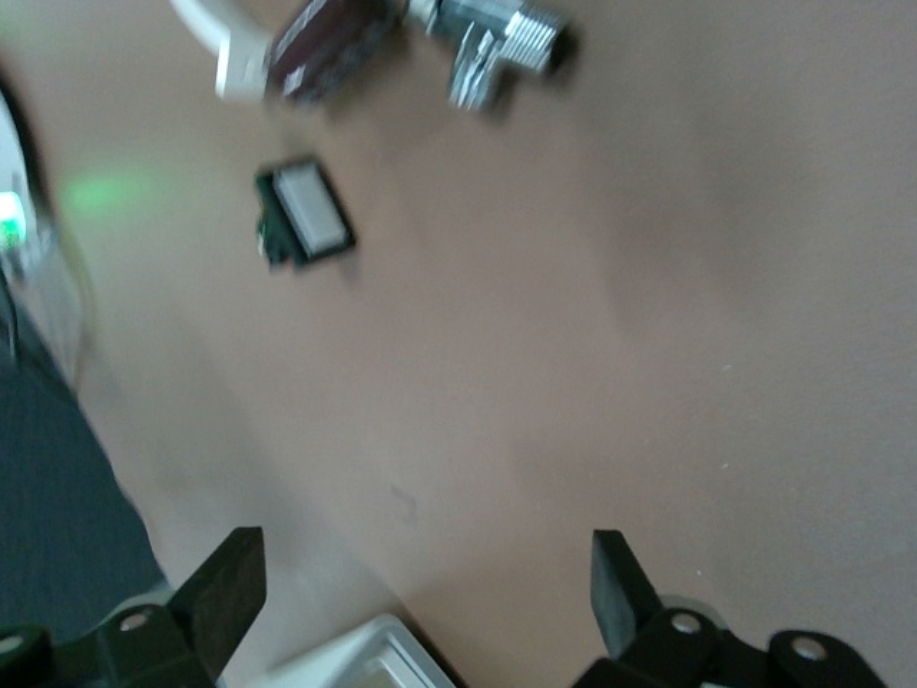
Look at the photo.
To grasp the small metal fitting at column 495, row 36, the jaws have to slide right.
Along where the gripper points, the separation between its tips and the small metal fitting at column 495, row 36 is 3.8 centimeters.
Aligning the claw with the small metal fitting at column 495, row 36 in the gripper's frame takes 2.1 centimeters to the right and 16.6 centimeters up.
